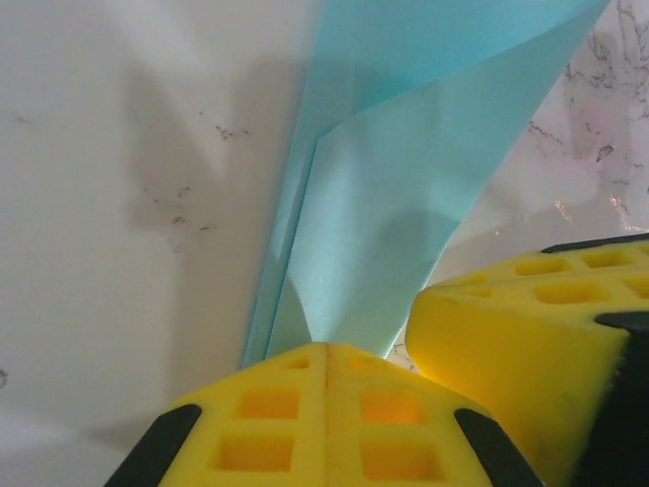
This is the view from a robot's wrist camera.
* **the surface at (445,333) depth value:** 7.7 centimeters
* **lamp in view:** No
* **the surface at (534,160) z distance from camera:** 13.5 centimeters
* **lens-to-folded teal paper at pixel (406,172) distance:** 10.0 centimeters
